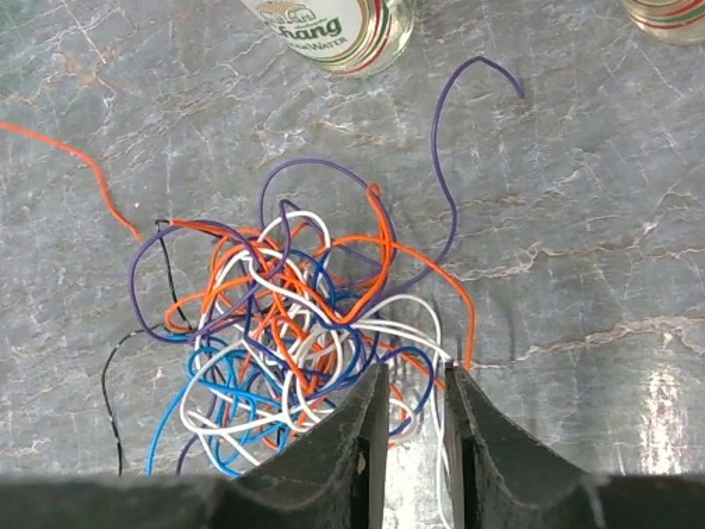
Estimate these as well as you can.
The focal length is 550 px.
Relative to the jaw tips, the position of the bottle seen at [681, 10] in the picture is higher.
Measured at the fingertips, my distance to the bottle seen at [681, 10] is 0.16 metres.
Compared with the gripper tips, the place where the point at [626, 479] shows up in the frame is lower.
